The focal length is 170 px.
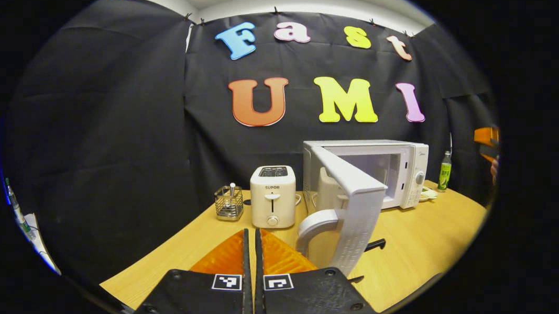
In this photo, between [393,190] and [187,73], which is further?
[187,73]

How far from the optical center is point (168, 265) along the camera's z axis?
22.6 centimetres

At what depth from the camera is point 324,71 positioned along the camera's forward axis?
2.598ft

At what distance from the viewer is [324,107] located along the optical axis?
81.3 cm

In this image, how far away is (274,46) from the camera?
2.542ft

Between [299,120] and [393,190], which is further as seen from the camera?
[299,120]

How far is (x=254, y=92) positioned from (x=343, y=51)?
2.074 feet

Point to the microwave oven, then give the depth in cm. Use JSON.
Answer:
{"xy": [397, 169], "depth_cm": 43.7}

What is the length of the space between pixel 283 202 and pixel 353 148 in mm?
242

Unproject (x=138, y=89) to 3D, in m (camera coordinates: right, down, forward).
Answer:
(-0.593, -0.345, 0.474)

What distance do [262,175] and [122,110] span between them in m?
0.639

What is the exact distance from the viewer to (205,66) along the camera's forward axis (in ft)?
2.450

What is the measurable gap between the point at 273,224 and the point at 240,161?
47.9 cm

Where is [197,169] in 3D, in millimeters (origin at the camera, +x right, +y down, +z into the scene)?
(-434, 75, 815)

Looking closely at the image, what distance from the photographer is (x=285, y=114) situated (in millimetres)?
815

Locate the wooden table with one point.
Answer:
(425,239)

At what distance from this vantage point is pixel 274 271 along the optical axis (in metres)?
0.078

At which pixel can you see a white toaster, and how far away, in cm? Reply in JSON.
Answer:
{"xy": [273, 195], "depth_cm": 41.1}

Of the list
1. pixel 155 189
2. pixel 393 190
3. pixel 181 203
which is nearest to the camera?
pixel 393 190

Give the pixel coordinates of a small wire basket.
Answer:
(228, 202)

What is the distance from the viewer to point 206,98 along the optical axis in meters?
0.772

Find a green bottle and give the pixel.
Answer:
(444, 172)
